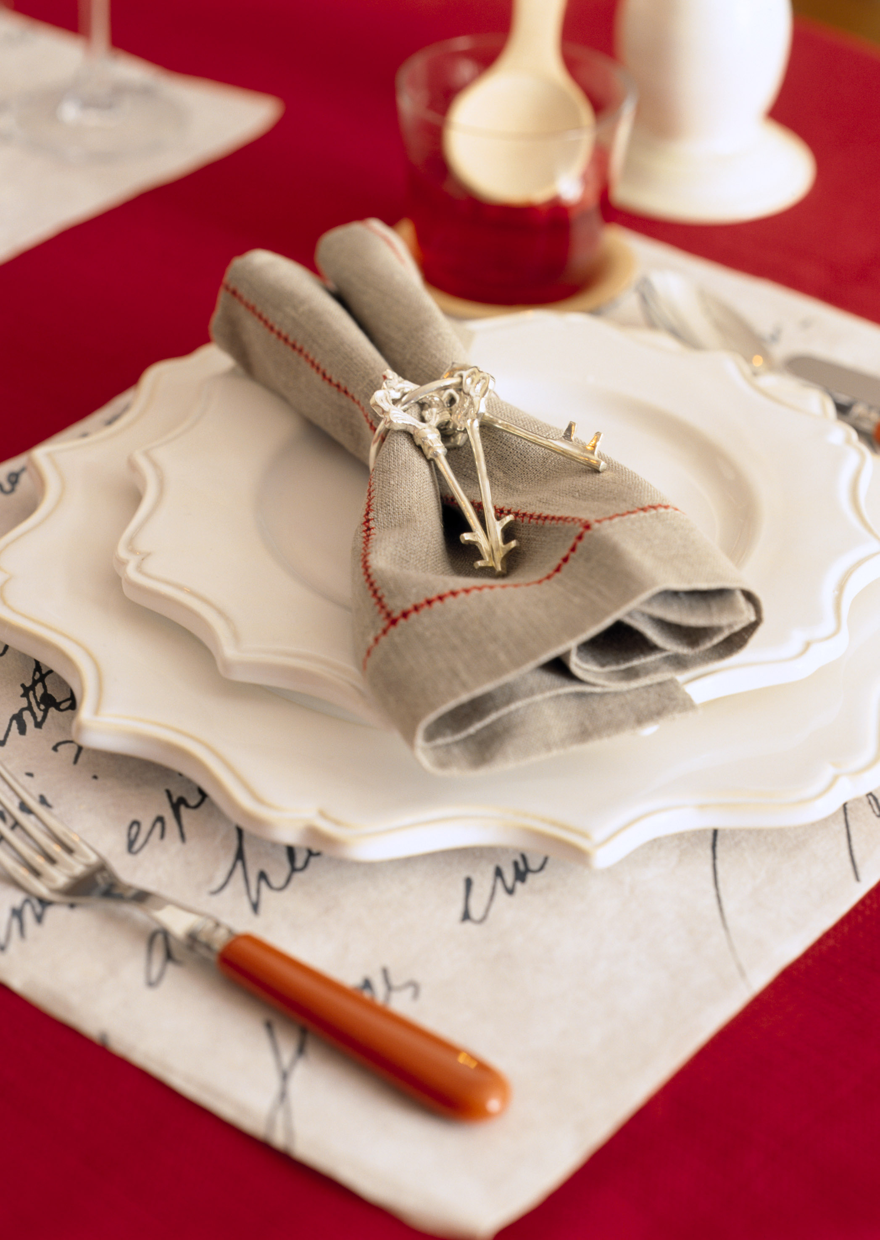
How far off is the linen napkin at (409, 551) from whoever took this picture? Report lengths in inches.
20.8
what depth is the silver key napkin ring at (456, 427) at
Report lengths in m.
0.568
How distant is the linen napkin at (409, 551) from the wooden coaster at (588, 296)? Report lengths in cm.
28.7
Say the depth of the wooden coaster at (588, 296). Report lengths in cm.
77.7
